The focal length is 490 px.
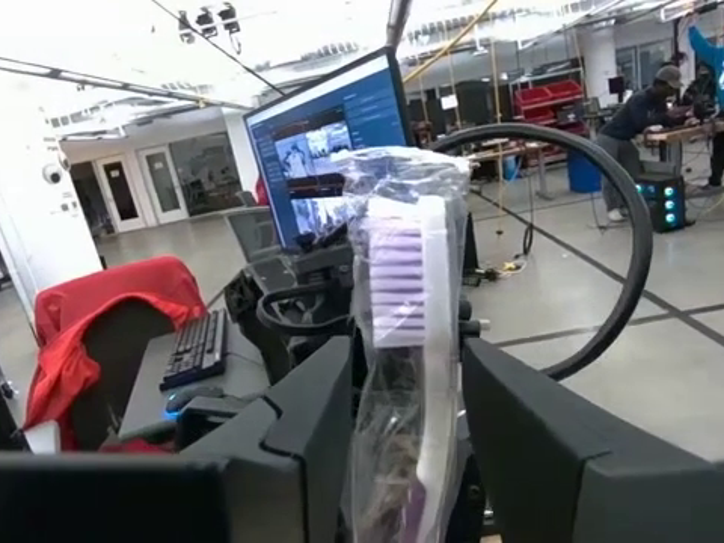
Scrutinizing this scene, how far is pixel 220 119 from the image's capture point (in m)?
5.419

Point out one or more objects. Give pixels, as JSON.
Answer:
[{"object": "clear wrapper", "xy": [403, 287]}]

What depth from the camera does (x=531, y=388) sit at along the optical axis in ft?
0.258

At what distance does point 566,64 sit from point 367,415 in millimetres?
6289

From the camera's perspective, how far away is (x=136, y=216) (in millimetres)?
5460

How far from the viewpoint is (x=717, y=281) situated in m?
3.211

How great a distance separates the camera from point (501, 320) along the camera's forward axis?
3261 mm

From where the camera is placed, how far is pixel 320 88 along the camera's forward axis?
103.4cm

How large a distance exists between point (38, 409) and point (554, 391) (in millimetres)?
1619

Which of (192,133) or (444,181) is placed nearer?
(444,181)

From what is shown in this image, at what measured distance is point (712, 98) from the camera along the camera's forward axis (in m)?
4.239

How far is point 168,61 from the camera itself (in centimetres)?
486.2

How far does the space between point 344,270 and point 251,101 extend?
554.5cm

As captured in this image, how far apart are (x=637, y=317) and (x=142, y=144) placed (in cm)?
497.1

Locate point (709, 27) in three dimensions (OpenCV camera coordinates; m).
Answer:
(3.202, -2.243, 4.482)

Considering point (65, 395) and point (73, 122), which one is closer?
point (65, 395)

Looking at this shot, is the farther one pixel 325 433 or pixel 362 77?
pixel 362 77

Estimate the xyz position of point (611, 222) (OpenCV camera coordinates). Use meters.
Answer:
(2.495, -0.490, 4.881)
